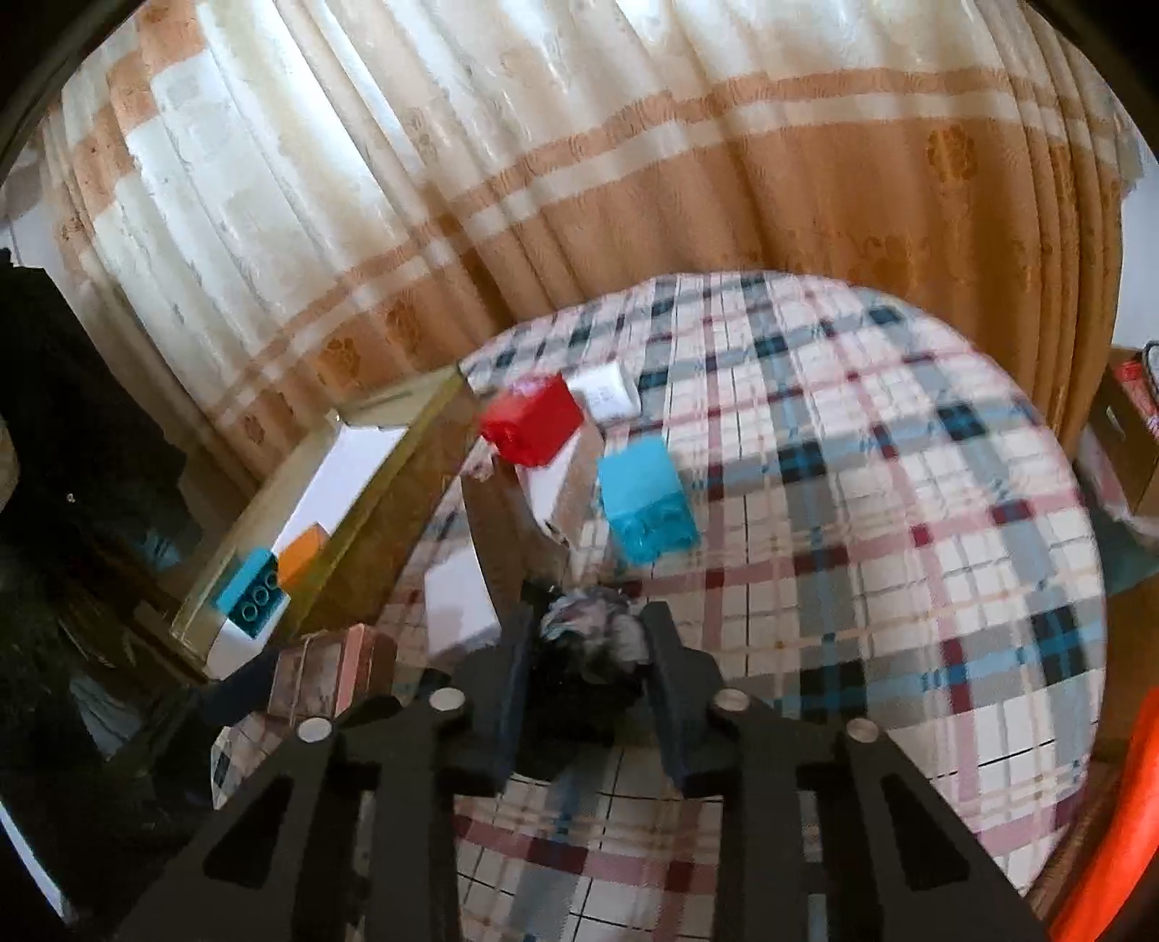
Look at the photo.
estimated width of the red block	4.8 centimeters
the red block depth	21.2 centimeters
